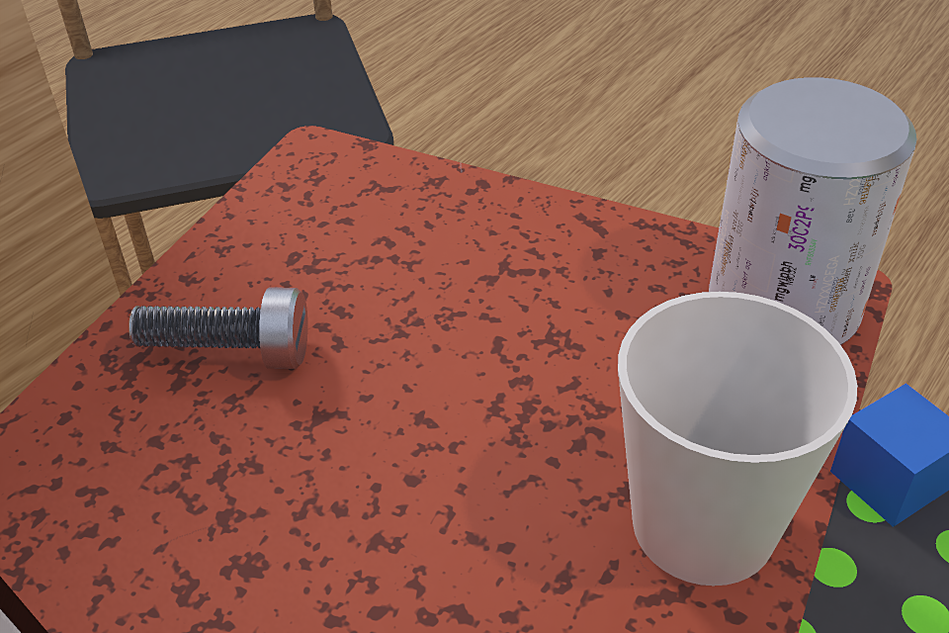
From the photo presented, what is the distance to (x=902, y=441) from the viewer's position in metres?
0.426

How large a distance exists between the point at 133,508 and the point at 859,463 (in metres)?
0.302

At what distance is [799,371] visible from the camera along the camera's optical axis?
405 mm

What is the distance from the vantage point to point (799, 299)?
481 millimetres

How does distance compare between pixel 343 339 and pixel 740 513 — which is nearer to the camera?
pixel 740 513

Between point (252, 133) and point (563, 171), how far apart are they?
85.4cm

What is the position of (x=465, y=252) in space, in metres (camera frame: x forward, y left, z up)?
(0.570, 0.005, 0.034)

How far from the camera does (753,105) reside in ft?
1.532

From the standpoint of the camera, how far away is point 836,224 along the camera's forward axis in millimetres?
451

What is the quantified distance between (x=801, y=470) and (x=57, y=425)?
12.77 inches

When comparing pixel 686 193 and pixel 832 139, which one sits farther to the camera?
pixel 686 193

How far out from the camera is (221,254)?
574 millimetres

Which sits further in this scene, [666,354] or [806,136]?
[806,136]

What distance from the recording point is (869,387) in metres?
1.754

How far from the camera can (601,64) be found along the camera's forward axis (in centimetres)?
250.7

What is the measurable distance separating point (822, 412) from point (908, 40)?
2.446 meters

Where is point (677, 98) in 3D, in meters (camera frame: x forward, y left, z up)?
(2.395, -0.452, 0.485)
